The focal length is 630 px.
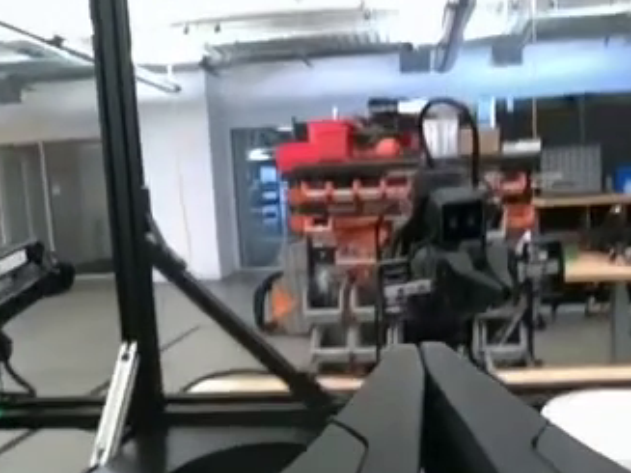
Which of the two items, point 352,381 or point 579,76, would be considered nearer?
point 352,381

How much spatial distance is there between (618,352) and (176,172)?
3.674m

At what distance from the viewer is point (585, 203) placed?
3.664m

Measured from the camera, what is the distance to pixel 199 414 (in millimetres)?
774

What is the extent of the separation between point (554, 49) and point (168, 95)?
3.057 m

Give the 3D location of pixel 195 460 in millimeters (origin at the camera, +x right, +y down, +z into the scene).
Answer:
(-99, 187, 520)

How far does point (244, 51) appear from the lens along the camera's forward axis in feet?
16.922

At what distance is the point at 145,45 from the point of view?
5.134 meters

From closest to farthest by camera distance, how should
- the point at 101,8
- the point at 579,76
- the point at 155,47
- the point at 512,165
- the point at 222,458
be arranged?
the point at 222,458 → the point at 101,8 → the point at 512,165 → the point at 579,76 → the point at 155,47

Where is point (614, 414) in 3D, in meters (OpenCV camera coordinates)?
(0.287, 0.170, 0.571)

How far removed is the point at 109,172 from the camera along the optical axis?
766 mm

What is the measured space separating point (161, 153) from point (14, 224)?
4.131 ft

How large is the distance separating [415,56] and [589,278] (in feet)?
10.079

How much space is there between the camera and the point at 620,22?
4578 mm

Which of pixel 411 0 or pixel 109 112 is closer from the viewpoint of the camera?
pixel 109 112

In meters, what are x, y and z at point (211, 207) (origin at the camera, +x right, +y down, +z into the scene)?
(-0.841, -0.232, 5.181)

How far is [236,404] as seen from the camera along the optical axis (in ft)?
2.568

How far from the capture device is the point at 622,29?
4.570m

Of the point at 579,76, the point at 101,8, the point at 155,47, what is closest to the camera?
the point at 101,8

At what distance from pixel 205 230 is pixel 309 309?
2788 mm

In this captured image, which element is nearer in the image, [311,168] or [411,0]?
[311,168]

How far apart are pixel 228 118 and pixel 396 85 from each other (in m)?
1.387

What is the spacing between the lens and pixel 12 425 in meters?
0.814
